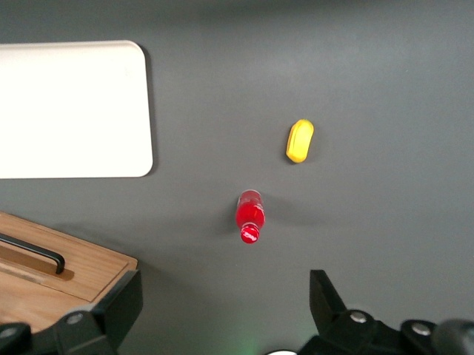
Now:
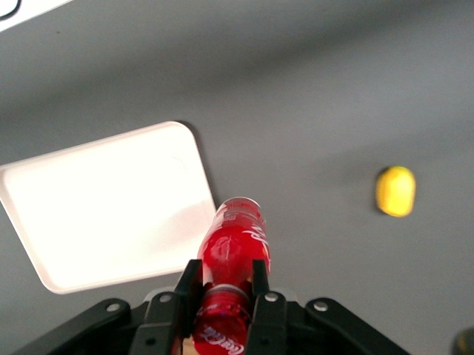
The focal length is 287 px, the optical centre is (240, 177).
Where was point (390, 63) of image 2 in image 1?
[312, 36]
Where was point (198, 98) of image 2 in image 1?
[156, 29]
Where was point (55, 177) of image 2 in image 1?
[17, 68]
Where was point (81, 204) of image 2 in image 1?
[35, 98]
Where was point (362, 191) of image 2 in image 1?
[275, 138]
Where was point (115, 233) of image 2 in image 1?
[58, 131]
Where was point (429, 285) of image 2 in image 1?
[319, 238]
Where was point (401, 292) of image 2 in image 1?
[295, 239]
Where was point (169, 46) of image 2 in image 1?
out of view
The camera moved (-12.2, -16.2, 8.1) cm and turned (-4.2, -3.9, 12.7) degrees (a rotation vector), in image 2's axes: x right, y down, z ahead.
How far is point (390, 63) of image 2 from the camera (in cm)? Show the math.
In image 1: (312, 36)
Lens distortion: small
Corrected for the turn = (312, 36) rotated by (4.2, 3.9, -12.7) degrees = (299, -9)
Shift in x = 299 - 390 = -91 px
Pixels from centre = 299 - 240 = 59 px
Depth = (focal length * move right - pixels from centre * move ahead) / shift = (287 * (-12.2) - 59 * 8.1) / (-91) = (-3501.4 - 477.9) / (-91) = -3979.3 / (-91) = 43.7 cm
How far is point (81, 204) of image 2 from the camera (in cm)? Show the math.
In image 1: (35, 98)
Lens distortion: small
Corrected for the turn = (35, 98) rotated by (4.2, 3.9, -12.7) degrees = (46, 123)
Shift in y = 123 - 204 = -81 px
Pixels from centre = 123 - 177 = -54 px
Depth = (focal length * move down - pixels from centre * move ahead) / shift = (287 * (-16.2) - (-54) * 8.1) / (-81) = (-4649.4 - (-437.4)) / (-81) = -4212 / (-81) = 52.0 cm
